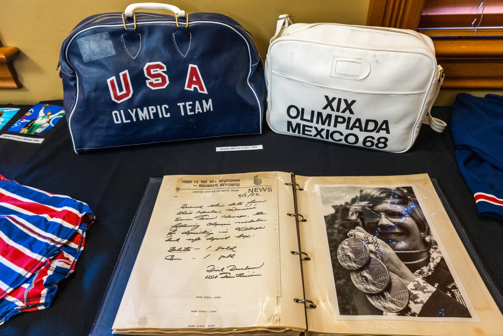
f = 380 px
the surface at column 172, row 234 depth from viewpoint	613 millimeters
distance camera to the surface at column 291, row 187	676 millimeters
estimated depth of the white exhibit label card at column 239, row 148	799 millimeters
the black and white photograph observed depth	577 millimeters
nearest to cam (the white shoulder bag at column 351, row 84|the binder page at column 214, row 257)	the binder page
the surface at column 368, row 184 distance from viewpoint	683 millimeters
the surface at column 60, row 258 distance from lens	584 millimeters
